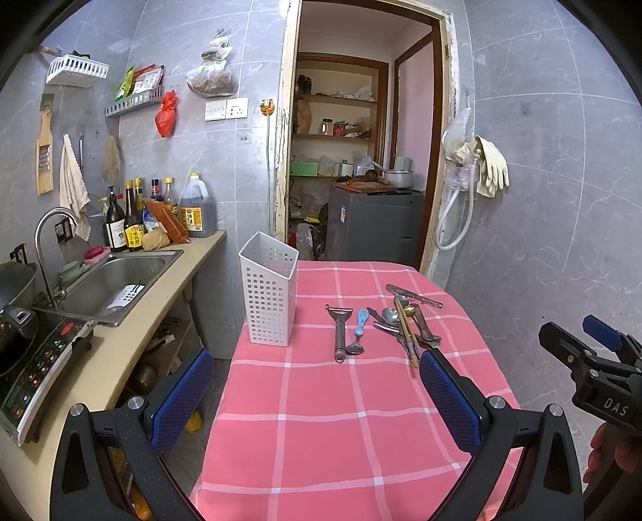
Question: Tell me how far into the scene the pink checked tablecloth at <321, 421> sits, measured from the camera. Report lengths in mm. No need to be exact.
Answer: 272 millimeters

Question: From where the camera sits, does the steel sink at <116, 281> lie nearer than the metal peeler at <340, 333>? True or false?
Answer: false

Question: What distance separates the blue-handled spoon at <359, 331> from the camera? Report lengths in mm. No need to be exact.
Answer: 454 millimeters

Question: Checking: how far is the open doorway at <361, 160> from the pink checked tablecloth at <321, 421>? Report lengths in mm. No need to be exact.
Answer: 2088 millimeters

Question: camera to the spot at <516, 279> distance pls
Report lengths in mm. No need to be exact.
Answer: 668 millimeters

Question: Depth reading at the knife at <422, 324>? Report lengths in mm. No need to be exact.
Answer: 455 millimeters

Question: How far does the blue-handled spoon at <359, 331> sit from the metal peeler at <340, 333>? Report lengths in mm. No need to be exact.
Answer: 45 millimeters

